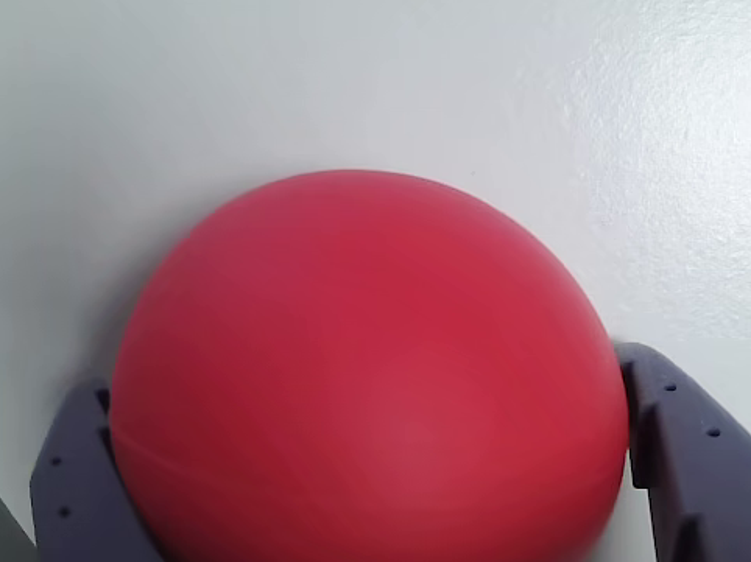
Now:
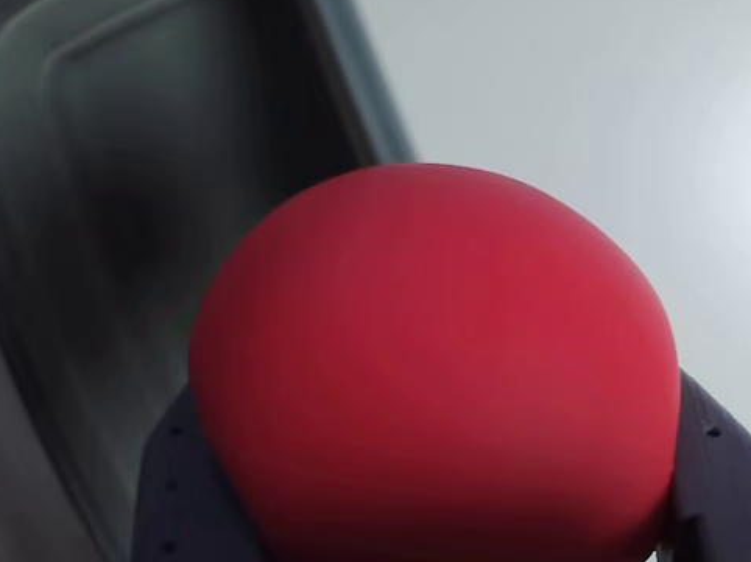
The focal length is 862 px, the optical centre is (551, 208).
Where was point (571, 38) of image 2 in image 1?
[18, 53]
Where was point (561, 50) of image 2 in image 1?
[11, 76]
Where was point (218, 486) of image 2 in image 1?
on the gripper
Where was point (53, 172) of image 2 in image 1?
out of view
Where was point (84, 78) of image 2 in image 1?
out of view
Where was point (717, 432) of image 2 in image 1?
on the gripper
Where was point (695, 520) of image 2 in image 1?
on the gripper
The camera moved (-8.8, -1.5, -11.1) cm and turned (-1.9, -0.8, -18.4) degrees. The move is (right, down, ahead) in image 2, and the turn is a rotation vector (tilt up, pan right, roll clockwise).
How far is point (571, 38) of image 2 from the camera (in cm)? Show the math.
Same point in image 1: (18, 53)
Lens distortion: too large to triangulate
Depth by eye: about 23.7 cm
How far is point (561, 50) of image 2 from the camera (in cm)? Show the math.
Same point in image 1: (11, 76)
Lens distortion: too large to triangulate
Depth by eye: about 23.7 cm
